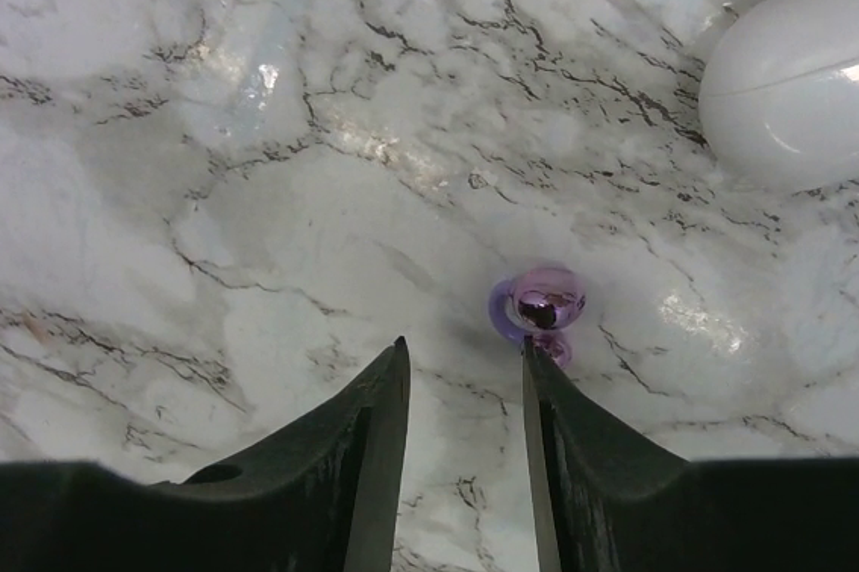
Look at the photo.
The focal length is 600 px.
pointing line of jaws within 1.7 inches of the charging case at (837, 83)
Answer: no
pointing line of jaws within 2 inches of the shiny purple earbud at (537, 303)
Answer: yes
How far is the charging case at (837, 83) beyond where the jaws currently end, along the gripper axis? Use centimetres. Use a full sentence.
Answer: The approach-axis offset between the TCP and the charging case at (837, 83) is 1.6 centimetres.
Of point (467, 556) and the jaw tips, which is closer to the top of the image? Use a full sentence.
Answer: The jaw tips are nearer the top of the image than point (467, 556).
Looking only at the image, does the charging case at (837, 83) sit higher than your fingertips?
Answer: Yes.
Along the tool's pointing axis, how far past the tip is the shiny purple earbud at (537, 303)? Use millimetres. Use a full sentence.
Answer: The approach-axis offset between the TCP and the shiny purple earbud at (537, 303) is 13 millimetres.
